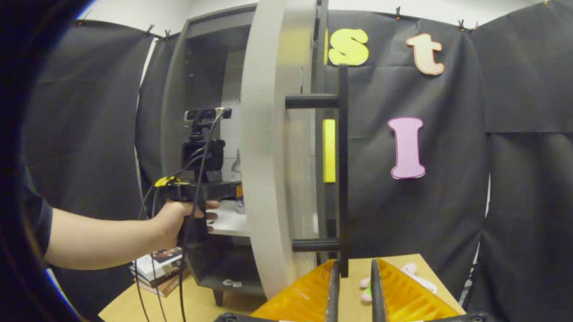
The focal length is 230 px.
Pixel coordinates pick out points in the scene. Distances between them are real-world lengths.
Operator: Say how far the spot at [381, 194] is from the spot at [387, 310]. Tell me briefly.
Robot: approx 96.5 centimeters
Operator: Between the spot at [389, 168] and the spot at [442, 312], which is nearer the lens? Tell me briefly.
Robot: That's the spot at [442, 312].
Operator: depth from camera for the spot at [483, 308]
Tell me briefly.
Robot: The depth is 75.8 centimeters.
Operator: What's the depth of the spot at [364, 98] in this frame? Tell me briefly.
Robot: Approximately 98.7 centimeters.
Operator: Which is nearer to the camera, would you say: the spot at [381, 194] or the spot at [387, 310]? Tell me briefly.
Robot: The spot at [387, 310] is nearer.
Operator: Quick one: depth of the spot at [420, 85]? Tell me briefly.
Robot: I'd estimate 95.8 centimeters.
